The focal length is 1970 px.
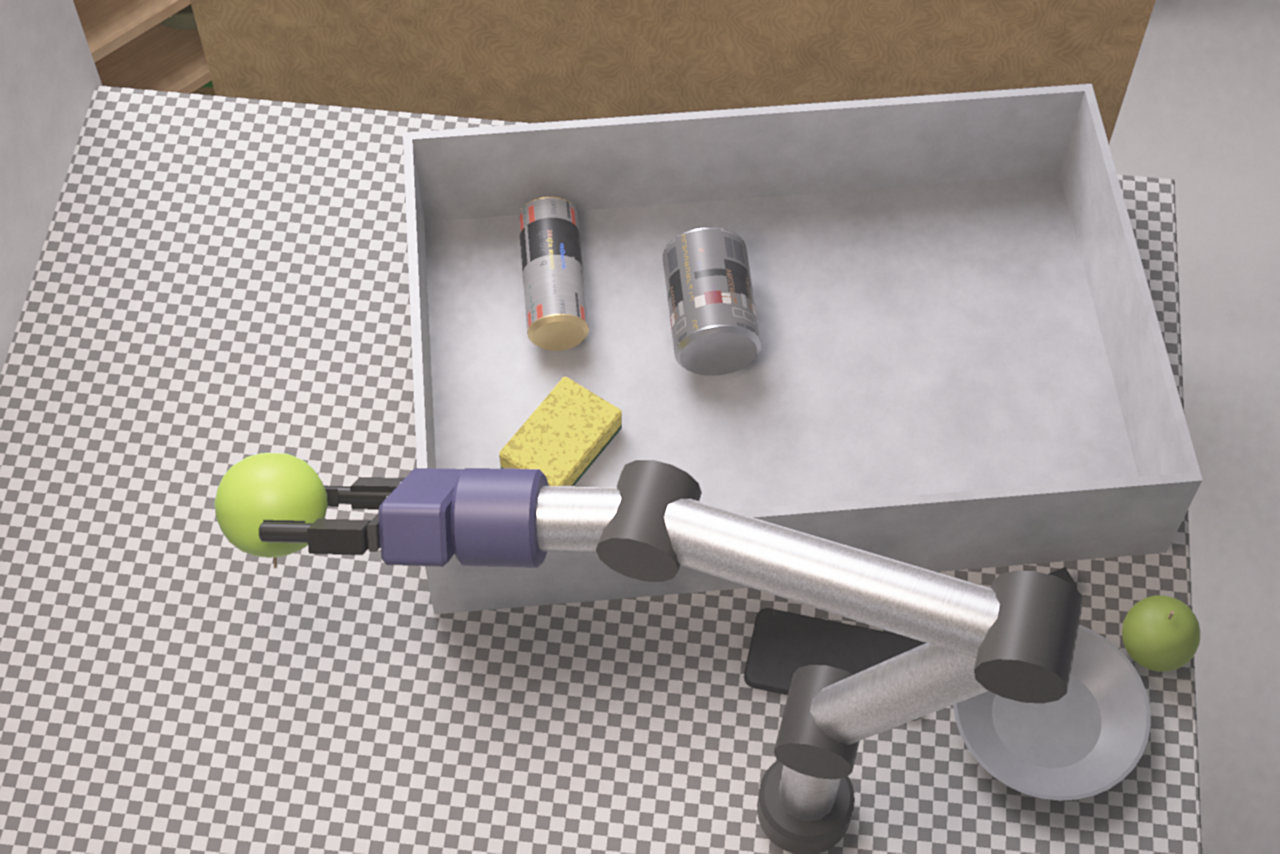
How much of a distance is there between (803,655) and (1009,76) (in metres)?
0.88

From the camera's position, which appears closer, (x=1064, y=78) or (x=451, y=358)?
(x=451, y=358)

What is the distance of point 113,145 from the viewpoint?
183.2 cm

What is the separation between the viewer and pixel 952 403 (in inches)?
66.37

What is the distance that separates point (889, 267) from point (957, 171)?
11.8 cm

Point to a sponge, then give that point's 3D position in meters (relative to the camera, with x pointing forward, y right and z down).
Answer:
[563, 434], at (1.635, -0.064, 0.006)

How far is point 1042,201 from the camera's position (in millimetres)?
1799

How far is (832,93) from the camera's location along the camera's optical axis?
2.22 metres

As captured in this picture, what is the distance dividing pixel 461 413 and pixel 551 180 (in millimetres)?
232

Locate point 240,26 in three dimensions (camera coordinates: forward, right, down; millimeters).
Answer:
(2236, -454, -455)

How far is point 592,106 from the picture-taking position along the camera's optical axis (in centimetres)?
228.8

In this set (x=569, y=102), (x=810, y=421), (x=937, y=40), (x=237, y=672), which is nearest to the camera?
(x=237, y=672)

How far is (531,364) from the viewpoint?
170.5 cm

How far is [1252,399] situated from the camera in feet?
8.33

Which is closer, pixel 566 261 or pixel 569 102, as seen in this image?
pixel 566 261

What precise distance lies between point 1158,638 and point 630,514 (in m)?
0.50

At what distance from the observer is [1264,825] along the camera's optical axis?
2.24 meters

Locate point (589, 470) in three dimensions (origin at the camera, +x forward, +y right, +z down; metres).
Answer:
(1.650, -0.042, 0.036)
